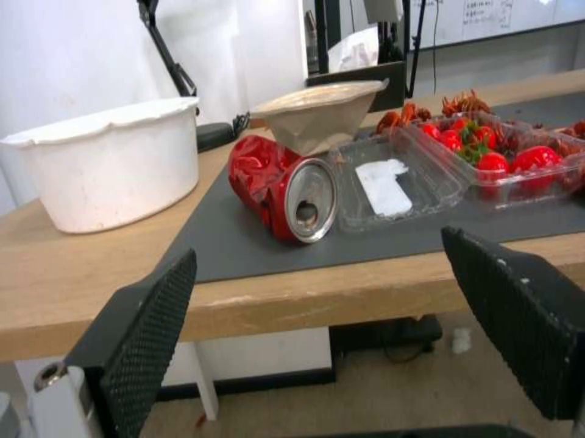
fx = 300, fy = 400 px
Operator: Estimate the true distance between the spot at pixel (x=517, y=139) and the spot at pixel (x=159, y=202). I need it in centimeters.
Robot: 41.2 cm or so.
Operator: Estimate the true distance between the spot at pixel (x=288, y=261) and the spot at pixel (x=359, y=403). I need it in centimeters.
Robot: 92.6 cm or so.
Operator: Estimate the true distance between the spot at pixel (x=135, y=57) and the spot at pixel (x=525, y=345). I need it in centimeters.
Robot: 91.6 cm or so.
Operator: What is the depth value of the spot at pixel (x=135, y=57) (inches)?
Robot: The depth is 30.7 in.
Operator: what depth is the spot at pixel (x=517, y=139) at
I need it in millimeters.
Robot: 311 mm, roughly.
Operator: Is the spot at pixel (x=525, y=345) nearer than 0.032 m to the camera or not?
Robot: no
